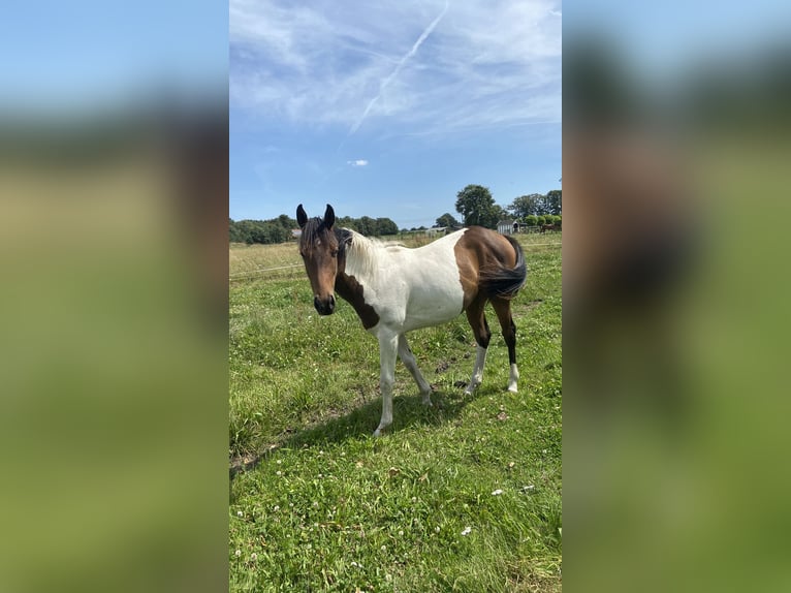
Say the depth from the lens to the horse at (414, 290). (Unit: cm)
About 295.5 centimetres from the camera.
